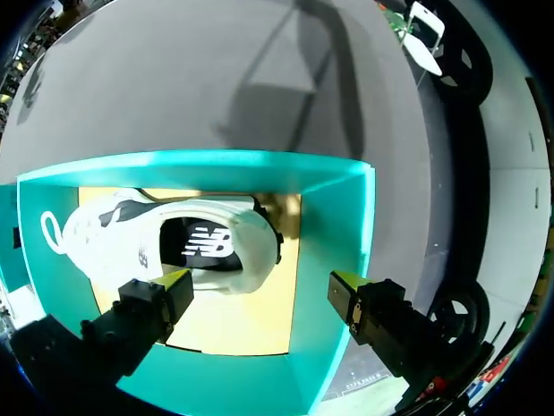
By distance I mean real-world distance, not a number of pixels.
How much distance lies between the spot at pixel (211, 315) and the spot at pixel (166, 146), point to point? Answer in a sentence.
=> distance from the spot at pixel (211, 315) to the spot at pixel (166, 146) is roughly 243 mm
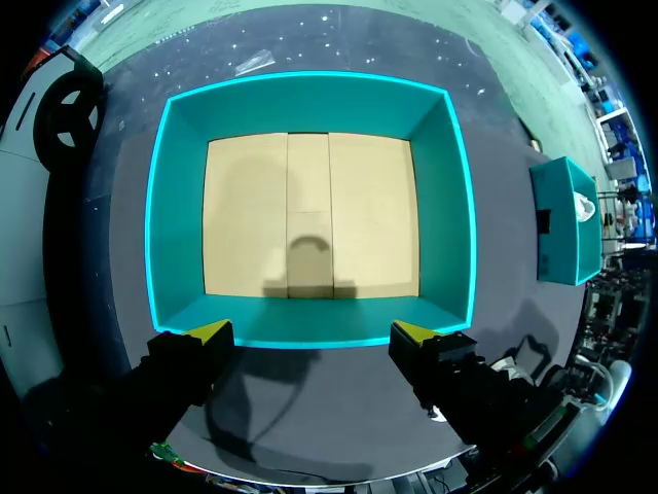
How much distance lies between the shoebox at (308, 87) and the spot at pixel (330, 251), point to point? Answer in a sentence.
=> distance from the shoebox at (308, 87) to the spot at pixel (330, 251) is roughly 230 mm
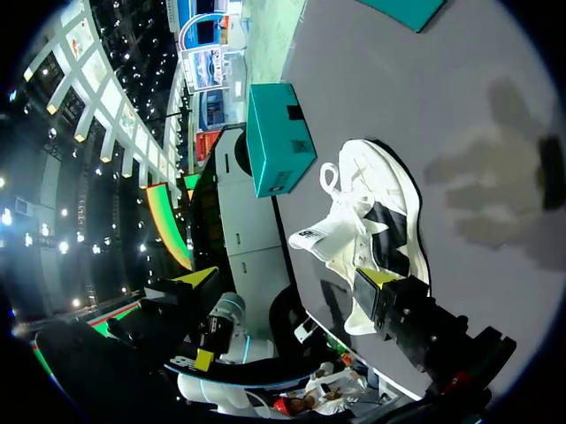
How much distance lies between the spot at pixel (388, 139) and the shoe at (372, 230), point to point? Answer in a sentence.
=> distance from the spot at pixel (388, 139) to the shoe at (372, 230) is roughly 144 mm
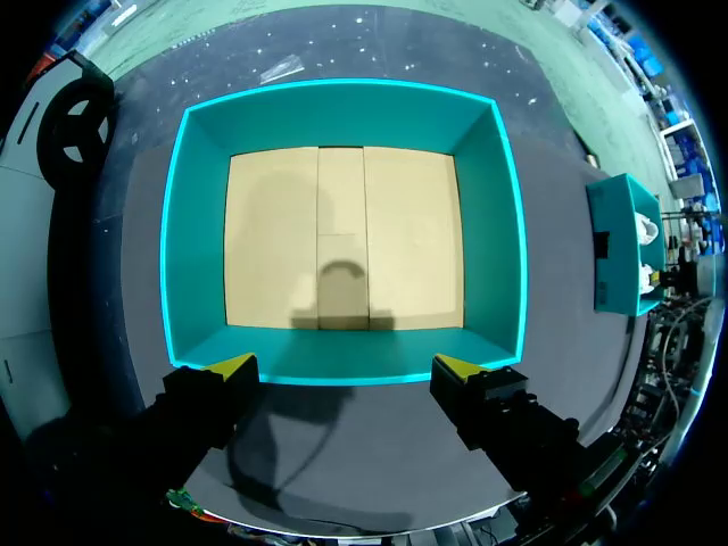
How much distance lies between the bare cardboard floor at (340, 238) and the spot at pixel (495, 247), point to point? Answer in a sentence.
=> distance from the bare cardboard floor at (340, 238) to the spot at pixel (495, 247) is roughly 199 mm
